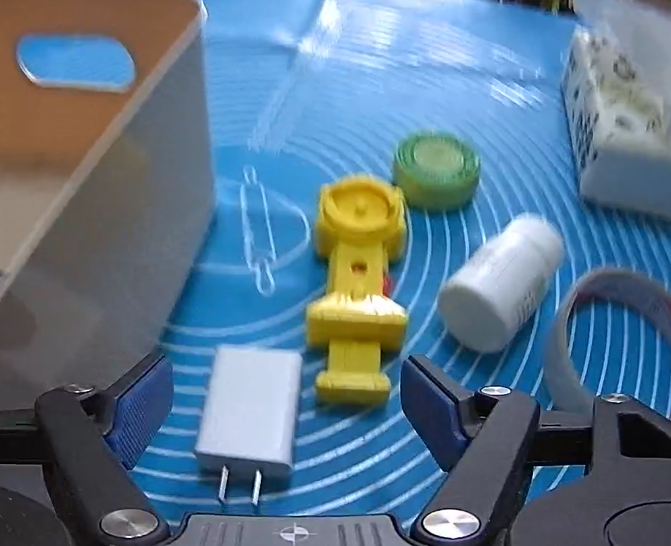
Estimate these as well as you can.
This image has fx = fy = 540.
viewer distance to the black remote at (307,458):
not found
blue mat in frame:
yes
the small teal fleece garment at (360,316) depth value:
can't see any small teal fleece garment
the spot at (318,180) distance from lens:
30 cm
